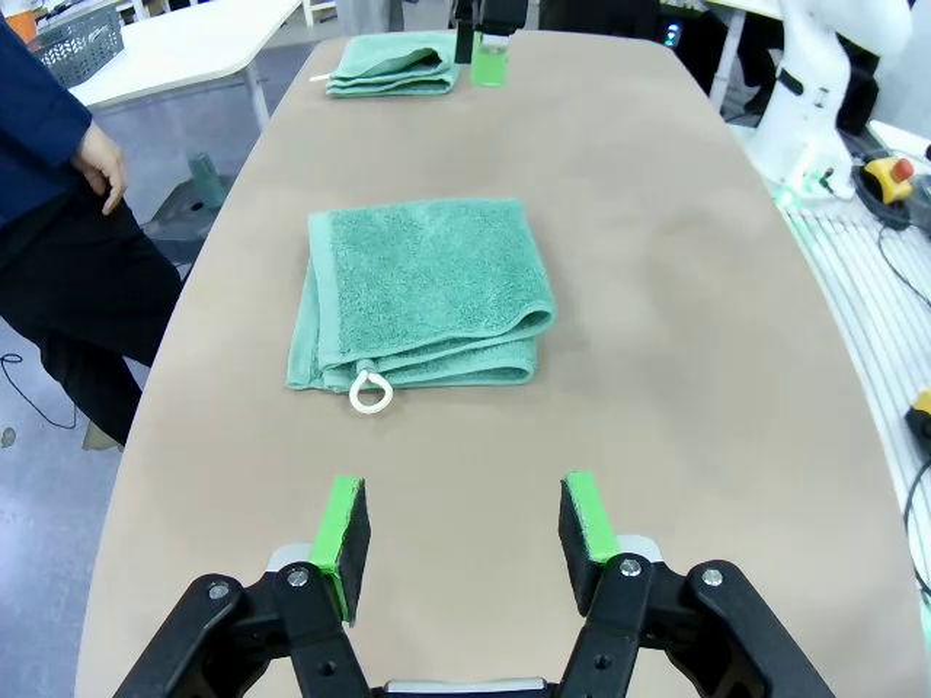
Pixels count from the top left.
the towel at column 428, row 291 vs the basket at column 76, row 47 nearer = towel
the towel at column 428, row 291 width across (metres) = 0.199
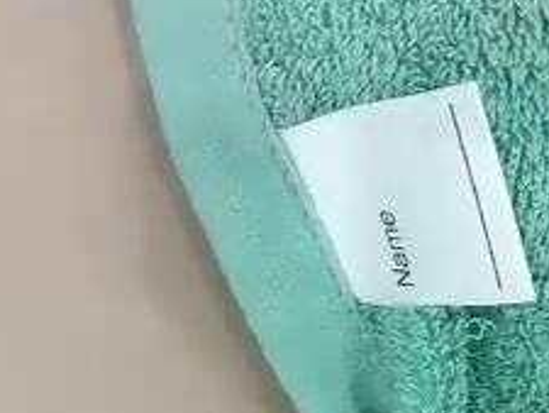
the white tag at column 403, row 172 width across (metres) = 0.028
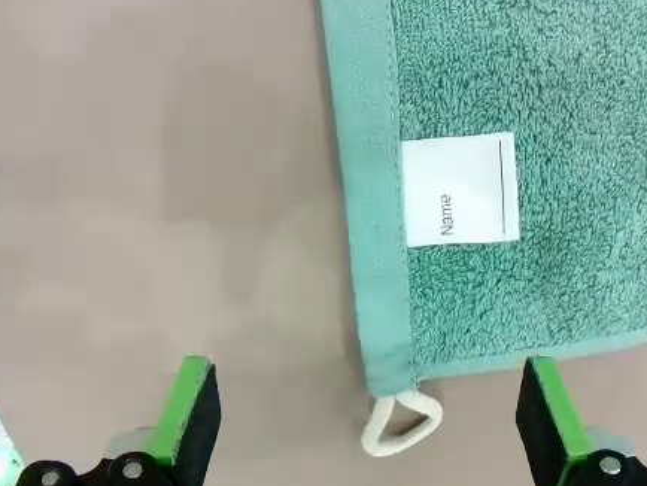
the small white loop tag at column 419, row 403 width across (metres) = 0.028
